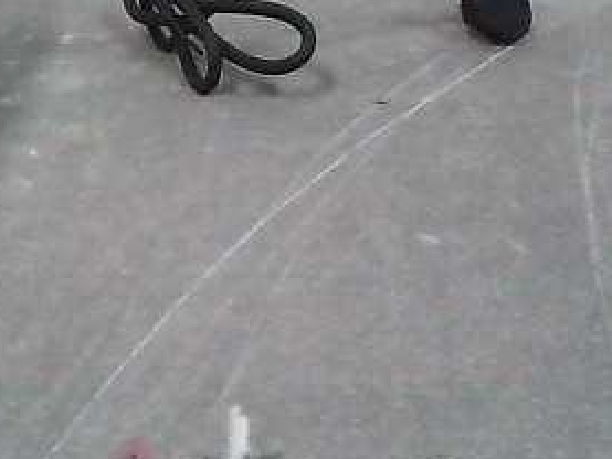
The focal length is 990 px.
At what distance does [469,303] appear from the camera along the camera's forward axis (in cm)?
35.2

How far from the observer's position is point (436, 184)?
0.424m

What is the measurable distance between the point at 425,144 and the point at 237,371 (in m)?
0.176

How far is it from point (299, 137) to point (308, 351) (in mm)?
157

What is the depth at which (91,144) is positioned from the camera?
45.4 cm

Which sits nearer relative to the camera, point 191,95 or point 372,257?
point 372,257

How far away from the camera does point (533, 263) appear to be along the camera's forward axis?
37.4cm

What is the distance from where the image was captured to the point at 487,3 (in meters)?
0.535

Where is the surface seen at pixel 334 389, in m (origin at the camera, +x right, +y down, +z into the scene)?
(0.009, 0.051, 0.313)

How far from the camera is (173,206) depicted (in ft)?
1.336

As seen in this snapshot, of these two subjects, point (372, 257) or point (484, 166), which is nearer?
point (372, 257)

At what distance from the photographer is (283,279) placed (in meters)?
0.364

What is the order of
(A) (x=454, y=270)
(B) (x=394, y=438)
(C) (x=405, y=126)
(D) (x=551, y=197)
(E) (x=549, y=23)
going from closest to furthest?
(B) (x=394, y=438) < (A) (x=454, y=270) < (D) (x=551, y=197) < (C) (x=405, y=126) < (E) (x=549, y=23)

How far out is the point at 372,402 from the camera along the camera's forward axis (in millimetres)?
308

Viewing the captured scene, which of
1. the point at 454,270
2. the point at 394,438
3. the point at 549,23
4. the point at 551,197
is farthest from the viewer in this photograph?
the point at 549,23

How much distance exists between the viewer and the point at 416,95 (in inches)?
19.62

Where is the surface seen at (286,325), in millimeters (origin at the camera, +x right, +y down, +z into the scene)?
(-7, 33, 341)

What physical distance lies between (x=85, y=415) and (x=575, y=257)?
0.622 ft

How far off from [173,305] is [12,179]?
4.74 inches

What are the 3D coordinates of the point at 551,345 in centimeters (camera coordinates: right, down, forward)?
(8.0, 3.8, 33.3)

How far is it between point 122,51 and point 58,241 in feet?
0.632

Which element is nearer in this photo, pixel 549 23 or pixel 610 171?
pixel 610 171

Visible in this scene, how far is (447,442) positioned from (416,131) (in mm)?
203
